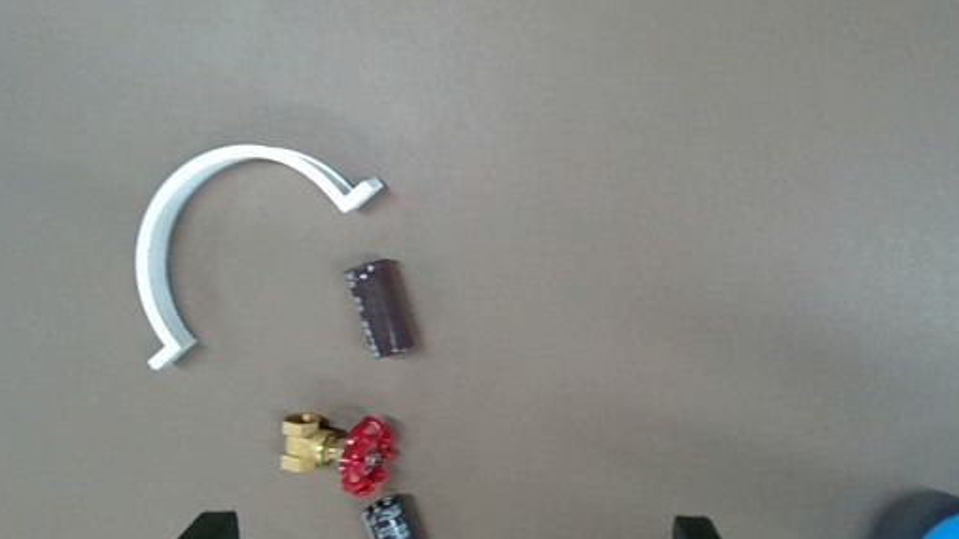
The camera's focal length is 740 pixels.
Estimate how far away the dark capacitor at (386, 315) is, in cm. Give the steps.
True size ≈ 6.3 cm
Edges: (368, 261), (399, 353)
Apparent size = √((399 − 368)² + (353 − 261)²) = 97 px
Distance = focal length × true size ÷ apparent size = 740 × 6.3 ÷ 97 = 48.1 cm
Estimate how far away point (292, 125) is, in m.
0.492
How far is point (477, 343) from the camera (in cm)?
49.6
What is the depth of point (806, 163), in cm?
46.4
